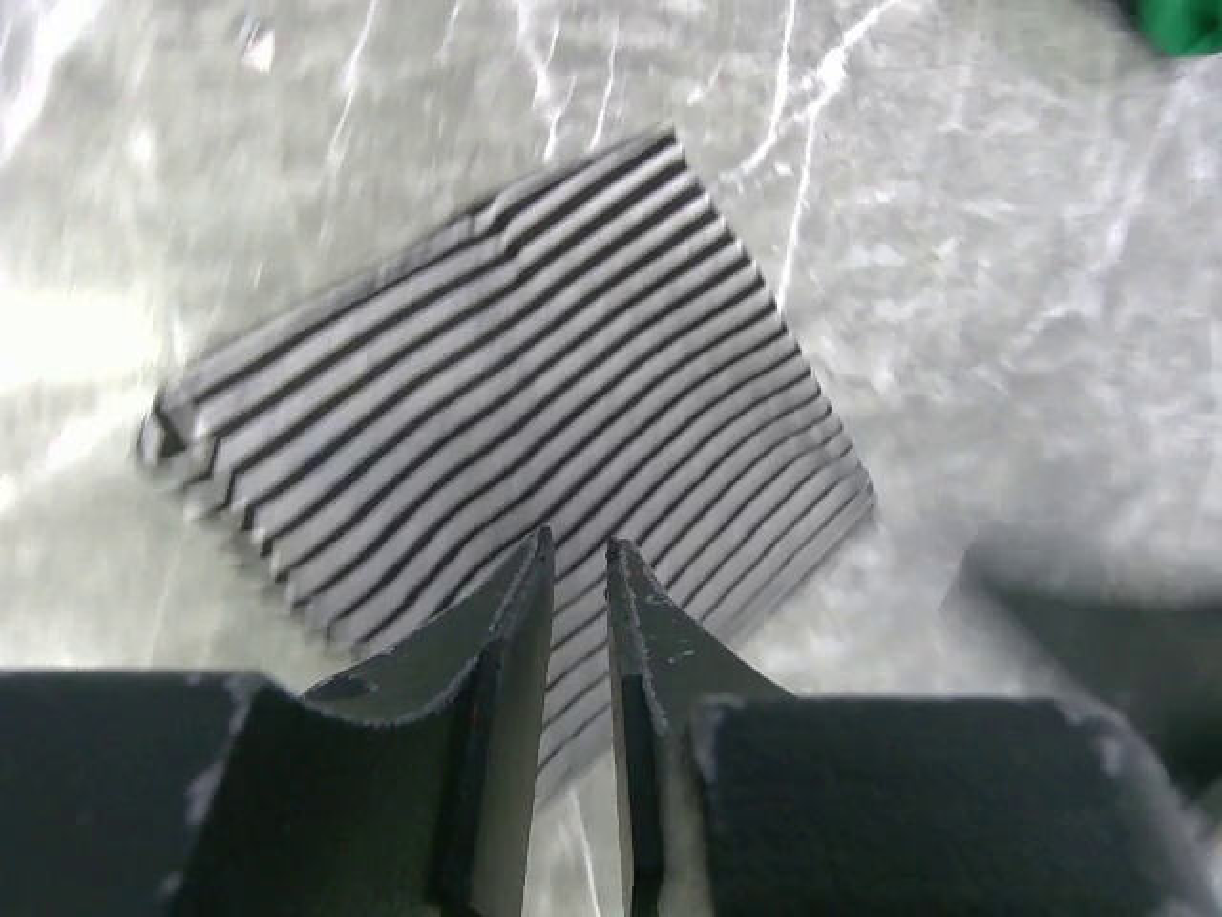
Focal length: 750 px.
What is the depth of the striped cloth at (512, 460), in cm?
28.8
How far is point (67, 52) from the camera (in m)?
0.205
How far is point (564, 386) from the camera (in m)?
0.268
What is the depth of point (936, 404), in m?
0.368
